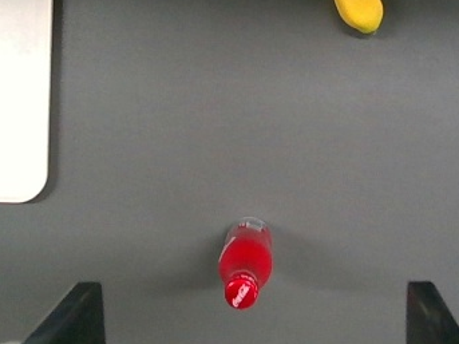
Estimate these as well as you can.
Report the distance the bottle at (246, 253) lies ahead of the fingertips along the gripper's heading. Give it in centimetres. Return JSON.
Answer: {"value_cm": 31.7}
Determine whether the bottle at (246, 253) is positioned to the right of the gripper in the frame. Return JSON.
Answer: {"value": false}
